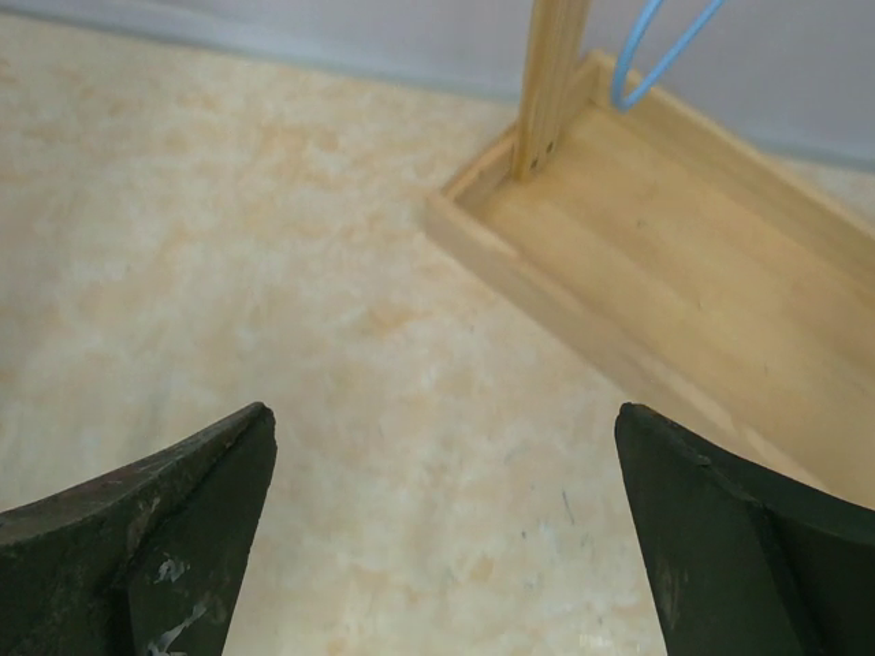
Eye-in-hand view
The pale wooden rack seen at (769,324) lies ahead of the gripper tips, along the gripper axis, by 0.245 m.
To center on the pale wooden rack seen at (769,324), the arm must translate right.
